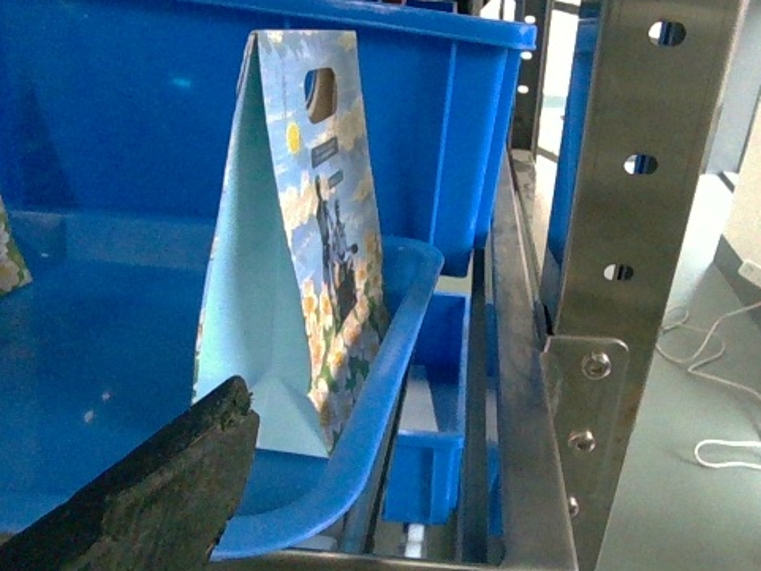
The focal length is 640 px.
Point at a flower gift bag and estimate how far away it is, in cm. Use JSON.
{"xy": [293, 318], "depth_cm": 23.4}
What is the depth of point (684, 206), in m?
0.251
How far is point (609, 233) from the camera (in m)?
0.258
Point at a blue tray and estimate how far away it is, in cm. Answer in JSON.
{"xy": [54, 52], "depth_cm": 38.2}
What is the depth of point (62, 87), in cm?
39.0
